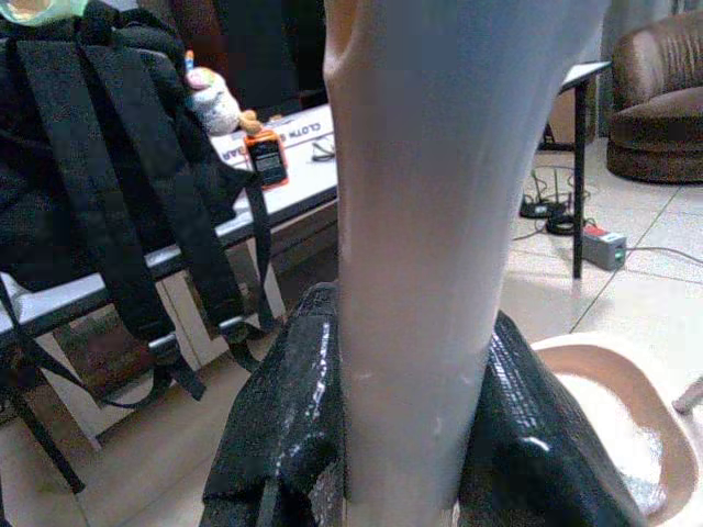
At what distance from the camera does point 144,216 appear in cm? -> ~47.5 centimeters.
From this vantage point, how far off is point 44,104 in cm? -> ~37.4 centimeters.
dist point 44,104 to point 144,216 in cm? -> ~13.6 centimeters.
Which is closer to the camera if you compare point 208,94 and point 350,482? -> Point 350,482.
